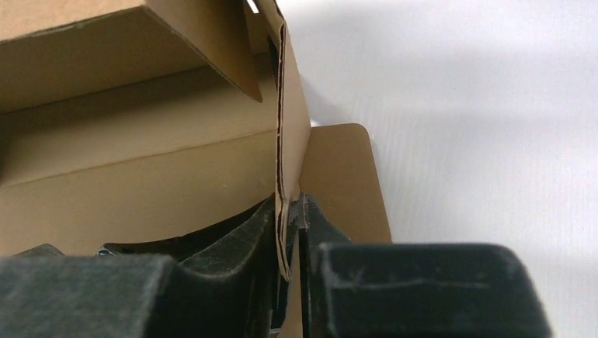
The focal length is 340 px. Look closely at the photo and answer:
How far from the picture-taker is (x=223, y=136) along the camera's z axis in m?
0.248

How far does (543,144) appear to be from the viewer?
227mm

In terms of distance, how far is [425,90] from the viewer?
9.80 inches

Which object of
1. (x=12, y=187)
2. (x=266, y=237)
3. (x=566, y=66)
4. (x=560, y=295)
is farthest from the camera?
(x=12, y=187)

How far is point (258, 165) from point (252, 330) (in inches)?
6.77

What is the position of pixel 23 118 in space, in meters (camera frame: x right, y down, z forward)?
(-0.218, -0.040, 0.267)

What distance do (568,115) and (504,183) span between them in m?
0.067

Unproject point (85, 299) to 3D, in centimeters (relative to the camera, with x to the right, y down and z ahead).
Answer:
(-2.0, 1.2, 3.2)

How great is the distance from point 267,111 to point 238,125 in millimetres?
24

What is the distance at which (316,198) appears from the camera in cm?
24.1

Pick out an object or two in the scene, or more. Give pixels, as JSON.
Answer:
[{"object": "upright side wall", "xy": [290, 132]}]

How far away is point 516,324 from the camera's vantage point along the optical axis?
29 mm

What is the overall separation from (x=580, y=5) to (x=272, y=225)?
0.946 feet

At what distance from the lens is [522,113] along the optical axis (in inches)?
9.19

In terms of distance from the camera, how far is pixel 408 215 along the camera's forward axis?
23.4cm

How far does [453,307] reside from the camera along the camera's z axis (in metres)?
0.030

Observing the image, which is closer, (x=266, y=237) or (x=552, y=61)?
(x=266, y=237)

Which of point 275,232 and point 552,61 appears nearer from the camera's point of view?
point 275,232
